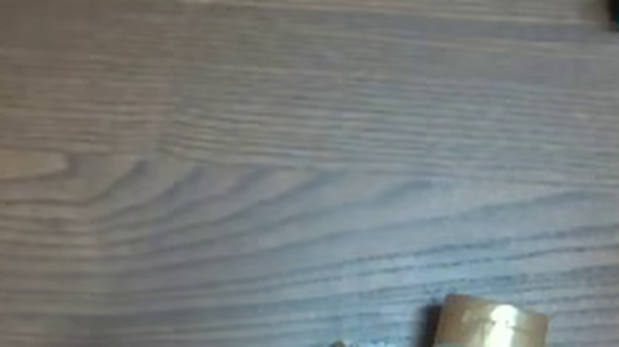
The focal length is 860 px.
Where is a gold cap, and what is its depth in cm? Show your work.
Location: (488, 327)
Edge pixels: (442, 317), (544, 342)
Size in pixels = sqrt((544 - 442)^2 + (342 - 317)^2) = 105 px
Physical size ≈ 4.7 cm
Distance from the camera = focal length * physical size / size in pixels = 860 * 4.7 / 105 = 38.5 cm
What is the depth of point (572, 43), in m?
0.460
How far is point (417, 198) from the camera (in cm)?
43.9
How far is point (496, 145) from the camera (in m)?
0.446
